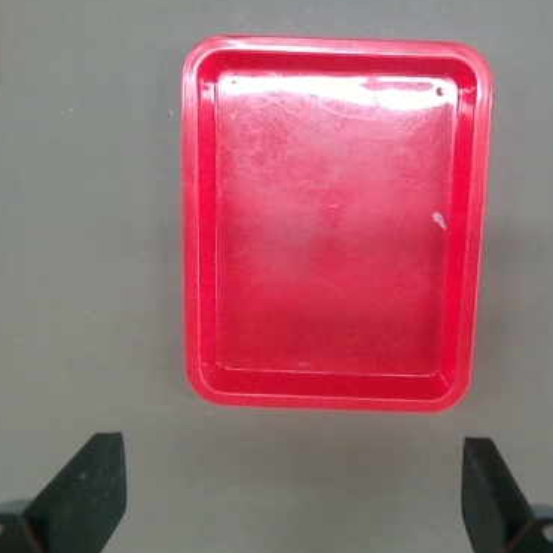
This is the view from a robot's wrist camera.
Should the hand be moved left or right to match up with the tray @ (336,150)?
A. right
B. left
A. right
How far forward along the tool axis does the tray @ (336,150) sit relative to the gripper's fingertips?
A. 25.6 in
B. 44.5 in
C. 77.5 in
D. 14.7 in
D. 14.7 in
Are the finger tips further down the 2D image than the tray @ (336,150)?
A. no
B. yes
B. yes
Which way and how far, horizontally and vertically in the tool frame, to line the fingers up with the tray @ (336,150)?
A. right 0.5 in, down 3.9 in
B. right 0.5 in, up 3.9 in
B. right 0.5 in, up 3.9 in
